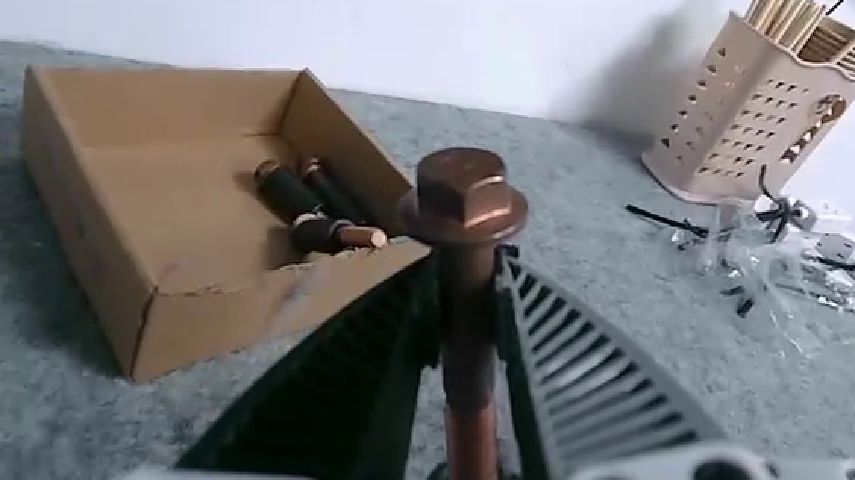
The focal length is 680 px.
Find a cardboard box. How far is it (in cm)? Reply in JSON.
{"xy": [143, 156], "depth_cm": 36.6}
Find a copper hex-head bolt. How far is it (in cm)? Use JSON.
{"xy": [463, 209], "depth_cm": 10.8}
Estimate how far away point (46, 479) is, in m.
0.220
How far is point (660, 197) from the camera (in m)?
0.609
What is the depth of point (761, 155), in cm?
63.5
